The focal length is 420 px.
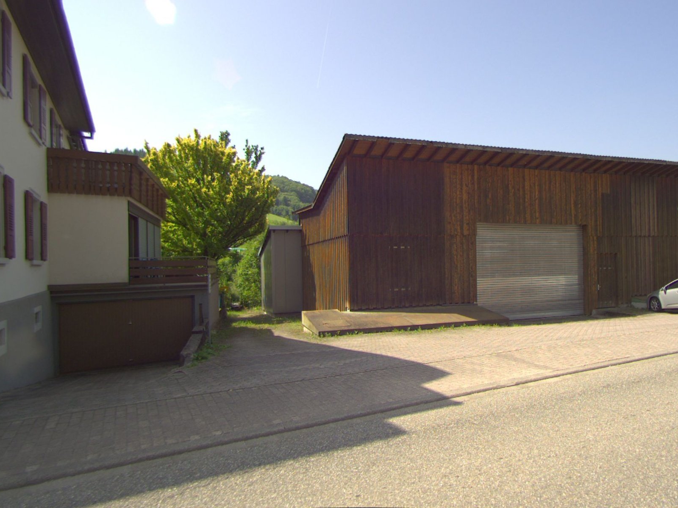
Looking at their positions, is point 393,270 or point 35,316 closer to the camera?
point 35,316

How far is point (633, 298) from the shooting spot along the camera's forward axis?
20037 millimetres

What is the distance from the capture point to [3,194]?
324 inches

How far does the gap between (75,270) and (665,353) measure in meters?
14.9

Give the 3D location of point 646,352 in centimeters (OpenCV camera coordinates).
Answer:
(556, 172, 720)

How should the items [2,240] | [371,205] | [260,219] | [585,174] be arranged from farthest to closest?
[260,219] → [585,174] → [371,205] → [2,240]

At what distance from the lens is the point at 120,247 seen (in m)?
13.4

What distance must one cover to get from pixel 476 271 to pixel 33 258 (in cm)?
1559

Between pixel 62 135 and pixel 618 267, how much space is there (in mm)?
25271

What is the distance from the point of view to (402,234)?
1697 cm

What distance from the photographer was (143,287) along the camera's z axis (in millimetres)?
13621

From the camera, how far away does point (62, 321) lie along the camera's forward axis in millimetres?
12833

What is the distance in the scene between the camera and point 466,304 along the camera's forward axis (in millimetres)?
16972

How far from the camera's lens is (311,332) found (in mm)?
13956

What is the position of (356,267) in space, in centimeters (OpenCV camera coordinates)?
(70, 51, 1644)

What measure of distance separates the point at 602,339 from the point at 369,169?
417 inches

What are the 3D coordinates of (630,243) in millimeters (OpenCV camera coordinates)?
(14985, -538, 20519)

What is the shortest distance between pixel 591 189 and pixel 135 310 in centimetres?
2033

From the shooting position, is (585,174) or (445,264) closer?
(445,264)

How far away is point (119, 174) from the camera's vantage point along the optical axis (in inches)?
532

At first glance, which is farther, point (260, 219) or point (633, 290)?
point (260, 219)

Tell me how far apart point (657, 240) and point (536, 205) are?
317 inches

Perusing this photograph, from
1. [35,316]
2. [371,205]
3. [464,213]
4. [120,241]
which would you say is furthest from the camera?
[464,213]
